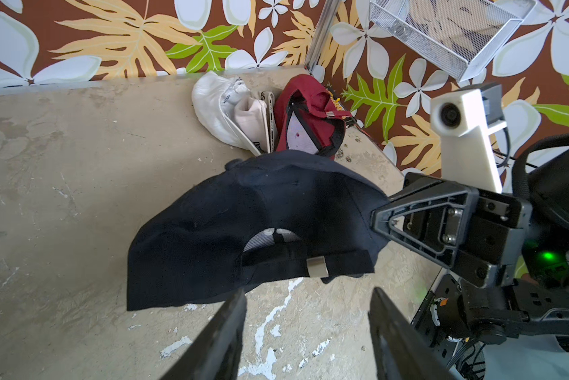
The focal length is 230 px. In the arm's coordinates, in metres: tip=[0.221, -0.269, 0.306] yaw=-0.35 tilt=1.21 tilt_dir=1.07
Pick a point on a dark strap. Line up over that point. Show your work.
Dark strap: pixel (522, 178)
Spot straight below the gripper: (227, 358)
Error right in the image ≈ 0.205 m
Error up in the image ≈ 0.111 m
Image right, in the arm's axes = (cos(yaw), sin(yaw)) = (cos(-0.35), sin(-0.35)) = (0.939, -0.343)
Image up, in the arm's axes = (-sin(yaw), cos(yaw)) = (0.343, 0.939)
Move = error right · image right + error up · image up = 0.205 · (0.939, -0.343) + 0.111 · (0.343, 0.939) = (0.231, 0.034) m
New position = tip + move = (0.221, -0.269) + (0.231, 0.034) = (0.452, -0.235) m
Distance to move = √(0.231² + 0.034²) = 0.233 m
Already lined up (within 0.02 m)? 0.233 ≥ 0.02, so no
